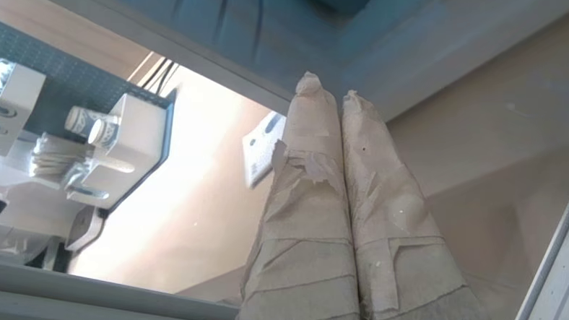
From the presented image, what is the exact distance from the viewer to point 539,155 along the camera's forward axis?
36.9 centimetres

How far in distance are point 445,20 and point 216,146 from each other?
1.599ft

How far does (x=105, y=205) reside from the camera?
115.1cm

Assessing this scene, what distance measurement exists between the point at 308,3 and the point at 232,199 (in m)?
0.320

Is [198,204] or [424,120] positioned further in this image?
[198,204]

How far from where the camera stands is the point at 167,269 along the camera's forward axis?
811 millimetres

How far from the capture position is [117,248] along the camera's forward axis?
1.042 metres

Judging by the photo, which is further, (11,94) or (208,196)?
(11,94)

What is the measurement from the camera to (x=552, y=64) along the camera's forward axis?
37.6 cm

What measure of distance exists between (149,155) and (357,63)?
1.964 feet

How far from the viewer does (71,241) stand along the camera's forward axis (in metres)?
1.268

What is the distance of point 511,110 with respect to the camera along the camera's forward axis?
395 mm

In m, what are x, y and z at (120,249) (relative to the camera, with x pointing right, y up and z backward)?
(-0.348, -0.190, -1.017)

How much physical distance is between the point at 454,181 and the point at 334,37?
0.219 meters

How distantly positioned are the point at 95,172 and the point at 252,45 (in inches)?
28.23

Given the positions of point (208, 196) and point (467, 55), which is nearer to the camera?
point (467, 55)

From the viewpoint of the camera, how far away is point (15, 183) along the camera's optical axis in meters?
1.112

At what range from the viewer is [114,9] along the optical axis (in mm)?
362

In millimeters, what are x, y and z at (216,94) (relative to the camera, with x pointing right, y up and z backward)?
(-130, 124, -895)

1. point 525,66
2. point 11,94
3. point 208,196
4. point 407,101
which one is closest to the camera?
point 525,66

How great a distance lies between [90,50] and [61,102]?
0.858ft

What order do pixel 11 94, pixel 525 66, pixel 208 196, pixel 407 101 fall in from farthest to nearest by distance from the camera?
pixel 11 94 > pixel 208 196 > pixel 407 101 > pixel 525 66

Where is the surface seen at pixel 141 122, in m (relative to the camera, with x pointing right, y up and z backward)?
(-0.302, 0.080, -0.994)
